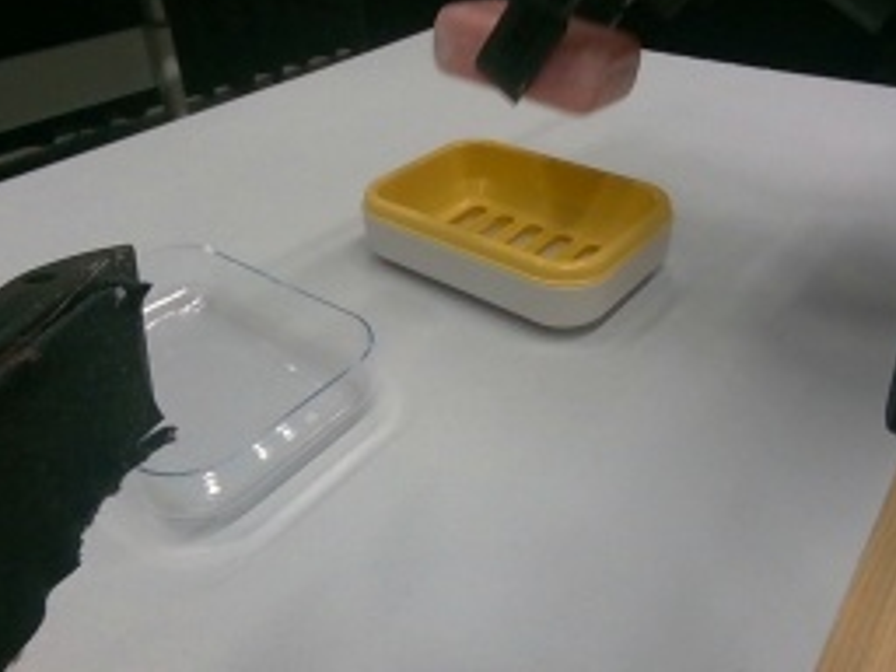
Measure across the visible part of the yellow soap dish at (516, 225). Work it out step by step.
Real size ≈ 13.7 cm
Opposite edges: (367, 190), (651, 268)
Size in pixels = √((651 - 367)² + (268 - 190)²) = 295 px
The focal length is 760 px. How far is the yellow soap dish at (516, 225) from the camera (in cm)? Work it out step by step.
Depth = focal length · real size / size in pixels = 760 · 13.7 / 295 = 35.3 cm
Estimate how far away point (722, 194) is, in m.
0.431
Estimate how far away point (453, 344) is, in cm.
32.0
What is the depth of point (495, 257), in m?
0.317
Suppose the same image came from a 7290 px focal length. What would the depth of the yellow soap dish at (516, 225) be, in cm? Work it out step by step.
Depth = focal length · real size / size in pixels = 7290 · 13.7 / 295 = 338.6 cm
